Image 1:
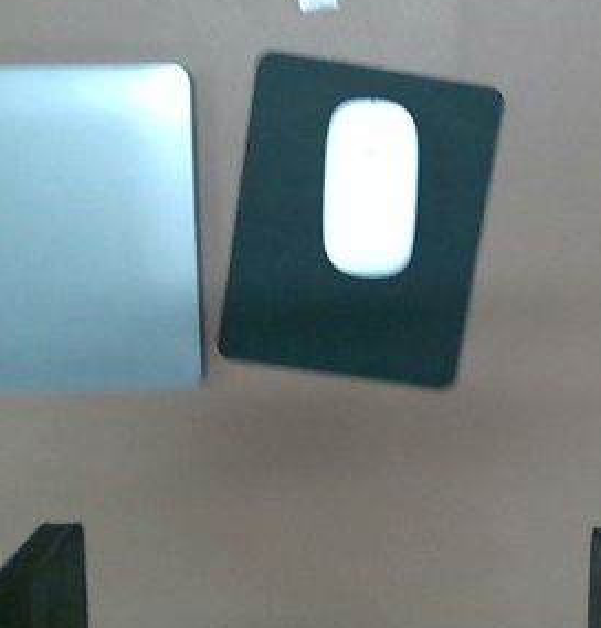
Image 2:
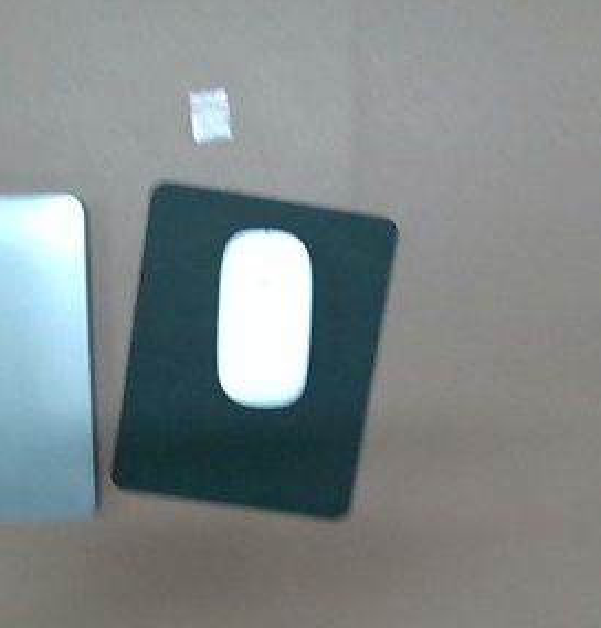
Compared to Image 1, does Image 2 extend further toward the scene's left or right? right
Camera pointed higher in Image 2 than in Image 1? yes
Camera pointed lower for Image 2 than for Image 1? no
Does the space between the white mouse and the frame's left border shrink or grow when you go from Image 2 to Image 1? grow
